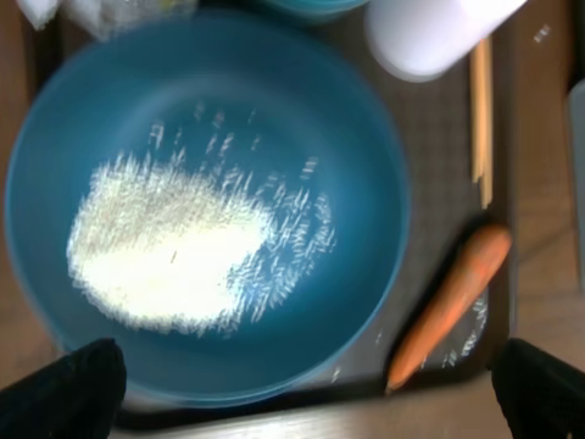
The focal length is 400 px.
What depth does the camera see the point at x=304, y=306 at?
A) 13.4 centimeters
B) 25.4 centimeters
B)
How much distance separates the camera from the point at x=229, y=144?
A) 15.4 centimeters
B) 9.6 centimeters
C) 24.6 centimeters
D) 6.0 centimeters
C)
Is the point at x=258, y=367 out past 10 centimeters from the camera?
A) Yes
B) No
A)
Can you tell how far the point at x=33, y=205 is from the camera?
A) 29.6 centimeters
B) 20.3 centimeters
B)
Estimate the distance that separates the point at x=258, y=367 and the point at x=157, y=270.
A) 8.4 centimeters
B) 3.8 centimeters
A)
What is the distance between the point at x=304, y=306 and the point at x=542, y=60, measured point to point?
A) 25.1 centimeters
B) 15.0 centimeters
A)
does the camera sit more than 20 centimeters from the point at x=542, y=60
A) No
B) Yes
B)
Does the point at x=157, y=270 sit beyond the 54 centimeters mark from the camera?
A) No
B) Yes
A)
